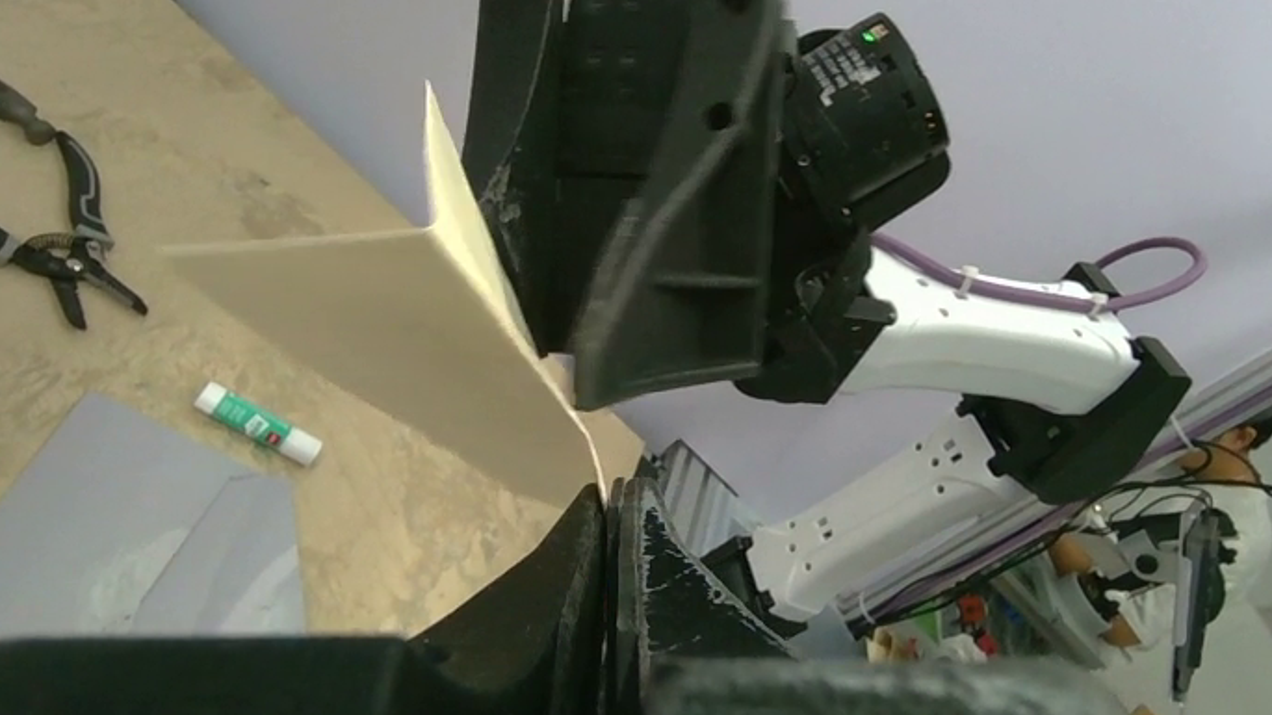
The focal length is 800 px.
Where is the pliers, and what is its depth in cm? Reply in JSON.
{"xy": [64, 255], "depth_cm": 51.1}
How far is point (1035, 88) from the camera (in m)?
0.691
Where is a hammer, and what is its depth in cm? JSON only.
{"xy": [4, 103], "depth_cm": 54.3}
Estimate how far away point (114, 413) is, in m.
0.478
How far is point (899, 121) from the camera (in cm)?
27.9
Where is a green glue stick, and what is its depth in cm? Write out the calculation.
Location: (244, 416)
Edge pixels: (201, 393), (315, 456)
Span in the image = √((315 - 201)² + (456 - 393)²) = 130 px
Physical span ≈ 8.1 cm
Distance from the camera = focal length · physical span / span in the image = 800 · 8.1 / 130 = 49.8 cm
